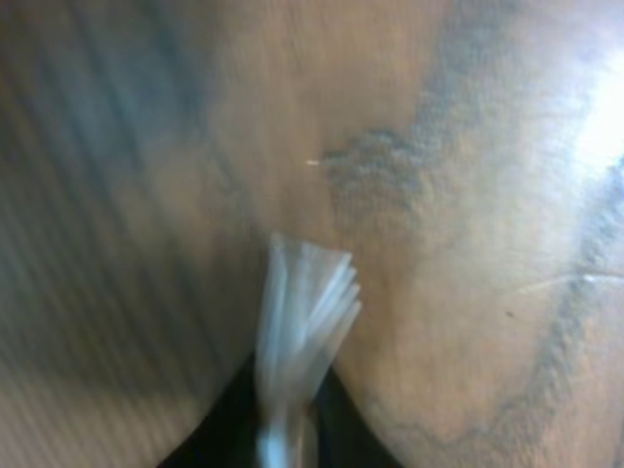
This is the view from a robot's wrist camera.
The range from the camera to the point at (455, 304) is 0.086 metres.
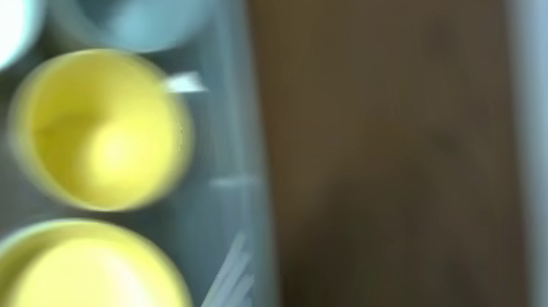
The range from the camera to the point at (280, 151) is 0.386 metres.
